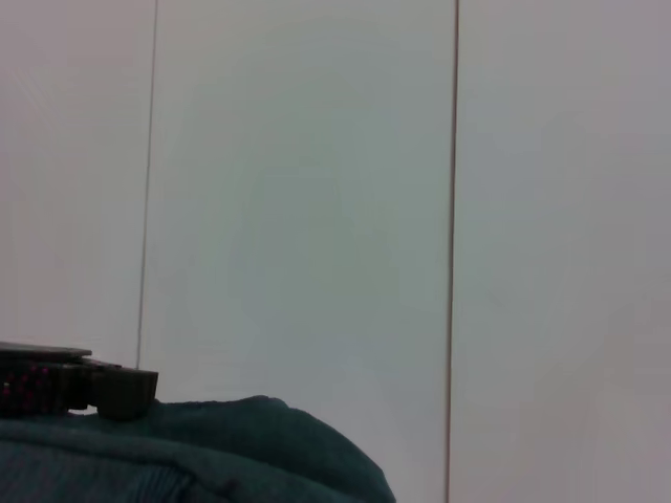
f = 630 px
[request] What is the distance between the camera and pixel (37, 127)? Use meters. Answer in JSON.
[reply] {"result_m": 0.791}
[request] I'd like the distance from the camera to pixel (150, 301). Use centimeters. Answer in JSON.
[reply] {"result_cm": 67.9}
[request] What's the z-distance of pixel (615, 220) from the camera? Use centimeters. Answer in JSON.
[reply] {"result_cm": 42.6}
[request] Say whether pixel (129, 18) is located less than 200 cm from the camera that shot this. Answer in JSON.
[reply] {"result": true}
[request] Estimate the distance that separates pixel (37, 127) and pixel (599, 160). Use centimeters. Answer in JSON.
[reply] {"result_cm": 66.3}
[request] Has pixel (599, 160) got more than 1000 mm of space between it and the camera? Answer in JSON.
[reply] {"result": false}
